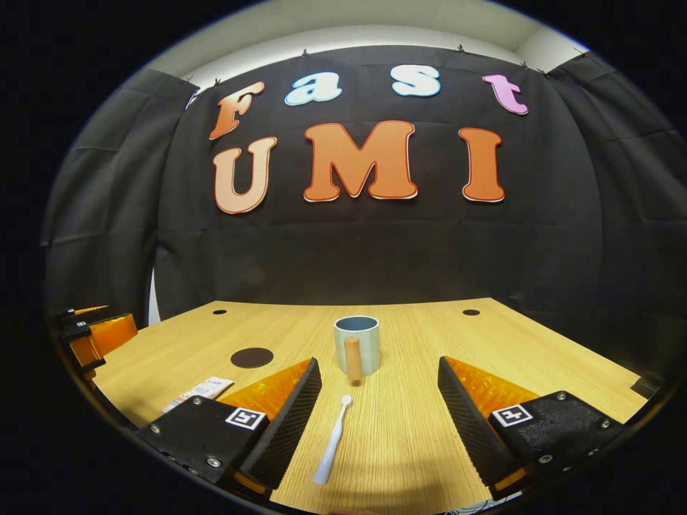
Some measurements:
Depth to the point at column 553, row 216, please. Approximately 54.5 cm.
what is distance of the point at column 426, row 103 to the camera Roughly 55.5 cm from the viewpoint.
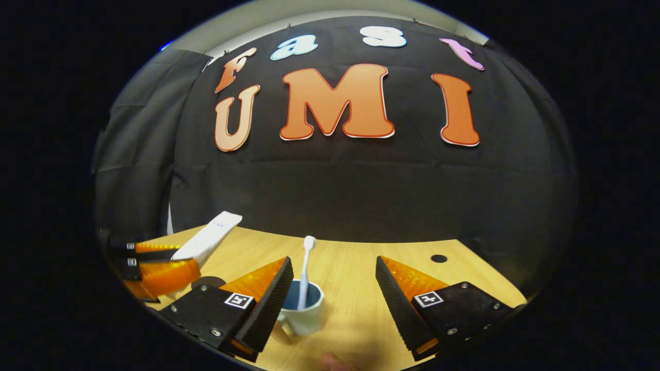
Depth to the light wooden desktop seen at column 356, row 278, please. Approximately 32.8 cm.
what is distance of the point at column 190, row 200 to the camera Roughly 57.1 cm from the viewpoint.
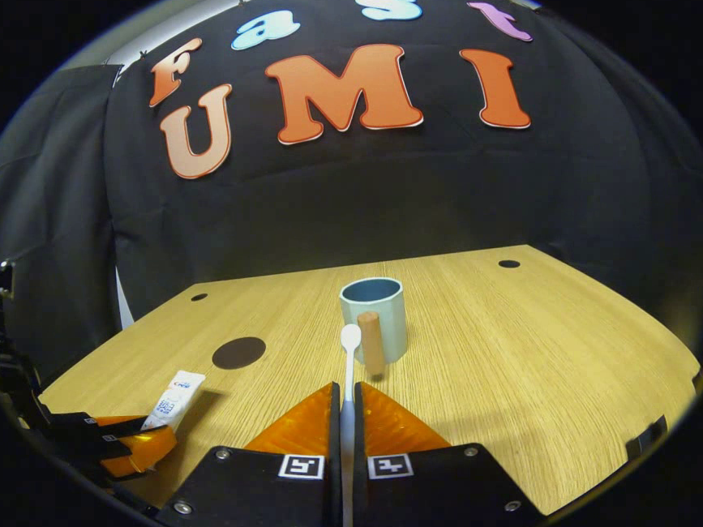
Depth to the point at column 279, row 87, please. Approximately 48.7 cm.
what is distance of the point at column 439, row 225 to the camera Roughly 63.1 cm from the viewpoint.
